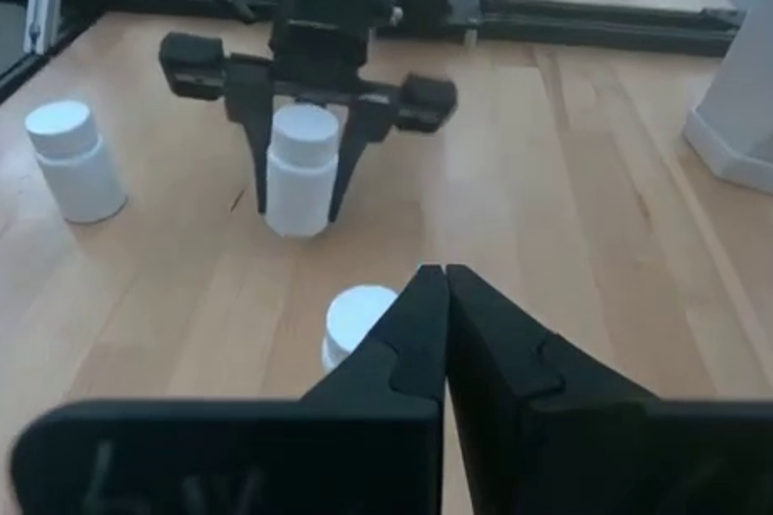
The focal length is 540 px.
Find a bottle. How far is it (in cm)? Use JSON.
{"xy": [303, 144], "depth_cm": 28.3}
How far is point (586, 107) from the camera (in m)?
0.490
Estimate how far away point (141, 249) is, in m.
0.339
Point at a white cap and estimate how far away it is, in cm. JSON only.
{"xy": [62, 127], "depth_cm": 31.1}
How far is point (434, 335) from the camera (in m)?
0.077
